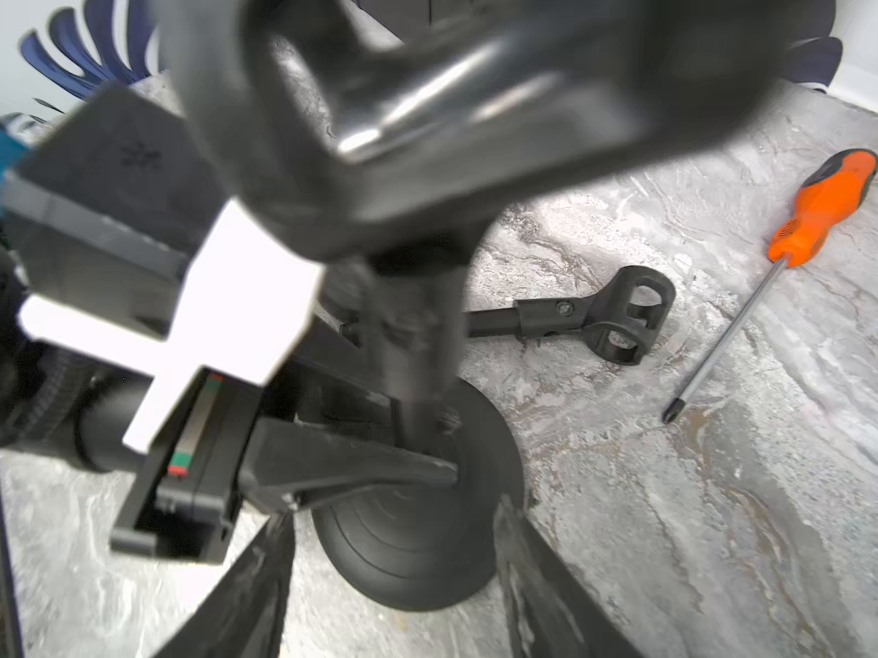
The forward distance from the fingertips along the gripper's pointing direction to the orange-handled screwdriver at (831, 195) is 20 centimeters.
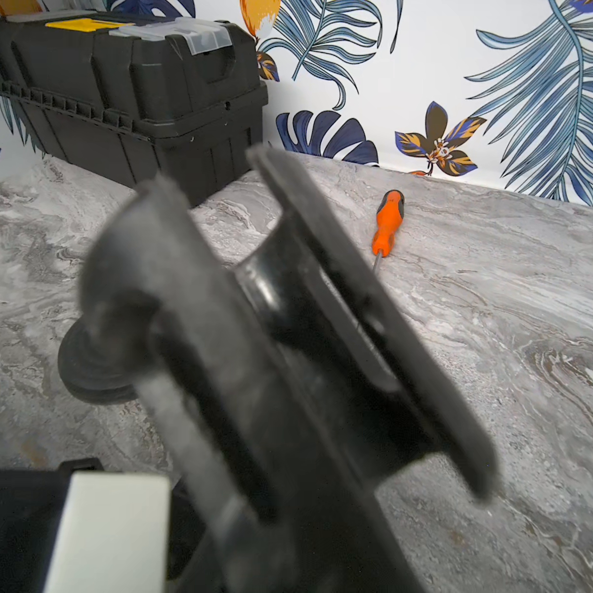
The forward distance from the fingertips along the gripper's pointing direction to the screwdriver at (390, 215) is 34 centimeters.
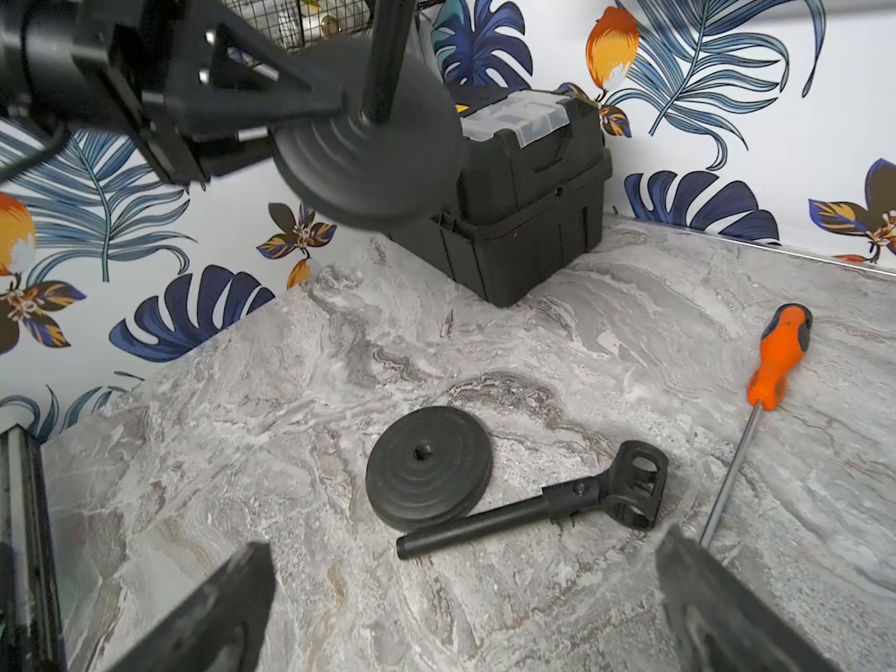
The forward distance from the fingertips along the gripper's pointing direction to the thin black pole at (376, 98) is 19 centimeters.
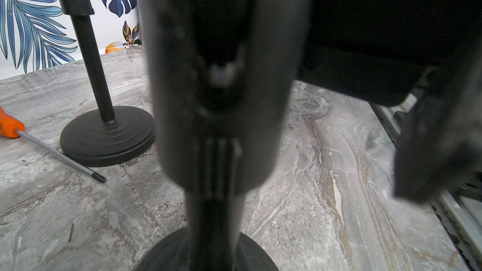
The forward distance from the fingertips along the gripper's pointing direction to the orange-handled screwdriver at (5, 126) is 14 centimeters.
